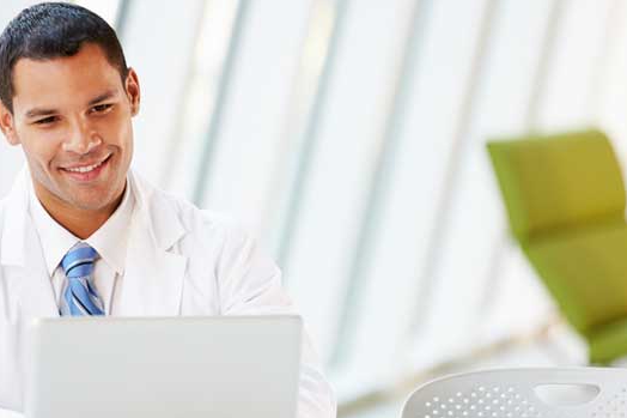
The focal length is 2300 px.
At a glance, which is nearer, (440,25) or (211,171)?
(211,171)

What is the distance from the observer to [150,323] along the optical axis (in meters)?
2.87

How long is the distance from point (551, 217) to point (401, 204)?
1736 mm

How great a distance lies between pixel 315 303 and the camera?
912cm

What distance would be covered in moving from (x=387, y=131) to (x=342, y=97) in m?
0.44

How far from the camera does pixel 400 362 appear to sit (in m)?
9.88

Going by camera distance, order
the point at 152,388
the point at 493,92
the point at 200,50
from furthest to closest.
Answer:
the point at 493,92 > the point at 200,50 > the point at 152,388

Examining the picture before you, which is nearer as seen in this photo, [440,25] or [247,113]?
[247,113]

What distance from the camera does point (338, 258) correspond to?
360 inches

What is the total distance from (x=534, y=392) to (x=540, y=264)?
4290 mm

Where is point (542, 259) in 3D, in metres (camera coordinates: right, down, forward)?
(0.82, 0.18, 8.27)

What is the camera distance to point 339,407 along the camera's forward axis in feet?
30.1

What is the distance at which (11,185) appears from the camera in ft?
18.8

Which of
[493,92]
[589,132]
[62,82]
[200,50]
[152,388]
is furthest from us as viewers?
[493,92]

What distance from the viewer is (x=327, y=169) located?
897 cm

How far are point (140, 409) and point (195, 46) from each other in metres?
3.68

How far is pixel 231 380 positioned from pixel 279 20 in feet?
15.3

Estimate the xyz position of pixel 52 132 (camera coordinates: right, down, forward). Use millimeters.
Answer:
(-414, -121, 3642)

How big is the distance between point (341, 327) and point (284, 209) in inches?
44.3

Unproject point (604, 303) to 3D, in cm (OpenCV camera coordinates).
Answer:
(106, 34, 837)

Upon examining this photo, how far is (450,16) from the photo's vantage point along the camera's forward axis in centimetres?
984

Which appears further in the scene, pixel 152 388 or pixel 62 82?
pixel 62 82

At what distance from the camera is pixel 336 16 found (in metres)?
8.93
